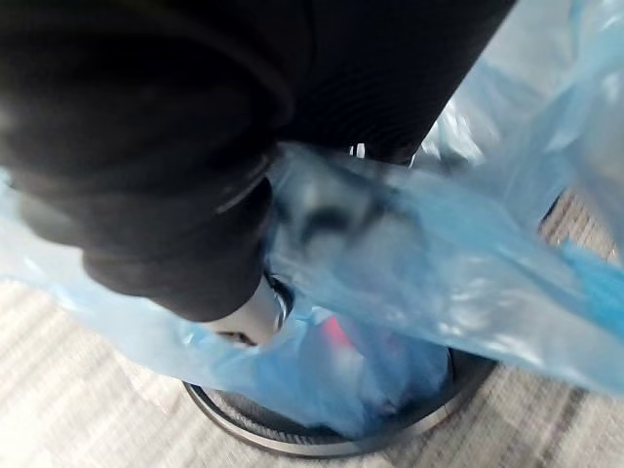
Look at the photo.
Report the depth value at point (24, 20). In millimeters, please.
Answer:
34 millimeters
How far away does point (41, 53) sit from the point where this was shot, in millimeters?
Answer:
36 millimeters
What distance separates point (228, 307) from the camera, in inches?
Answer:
3.6 inches
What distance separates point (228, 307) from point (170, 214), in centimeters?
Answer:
4.3 centimeters
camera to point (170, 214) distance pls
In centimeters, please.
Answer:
5.8 centimeters
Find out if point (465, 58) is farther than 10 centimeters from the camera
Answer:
Nope
